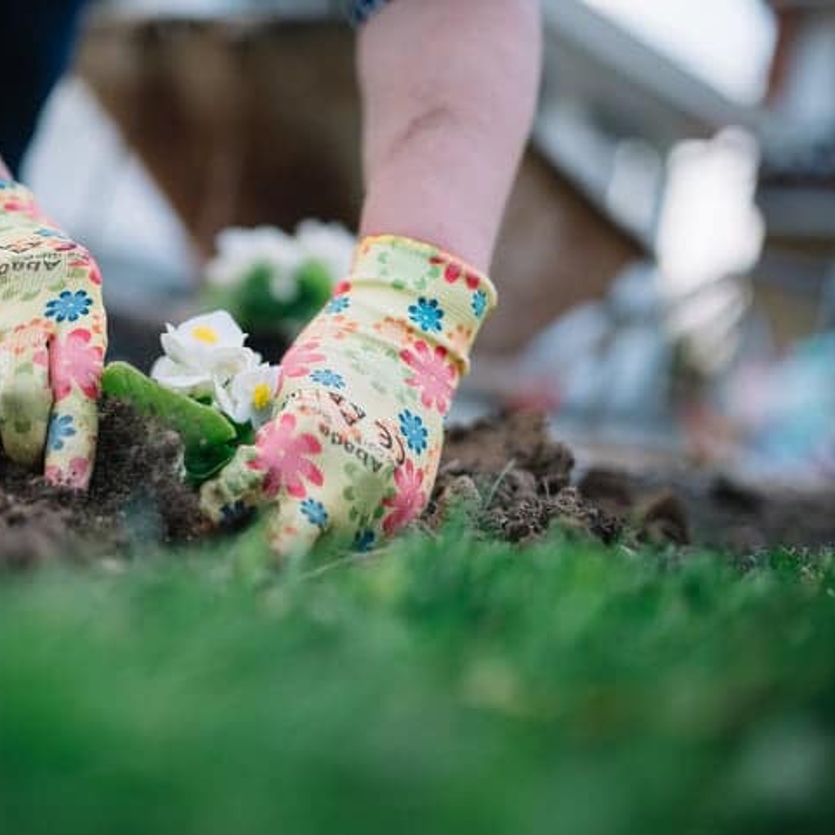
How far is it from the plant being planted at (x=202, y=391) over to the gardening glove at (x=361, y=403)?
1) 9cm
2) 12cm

1) 9cm

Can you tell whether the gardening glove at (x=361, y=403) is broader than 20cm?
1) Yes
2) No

2) No

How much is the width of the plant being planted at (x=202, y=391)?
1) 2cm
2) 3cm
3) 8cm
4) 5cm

3) 8cm

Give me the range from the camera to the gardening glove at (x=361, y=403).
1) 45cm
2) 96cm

2) 96cm

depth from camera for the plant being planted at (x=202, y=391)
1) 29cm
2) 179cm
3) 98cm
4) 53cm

3) 98cm

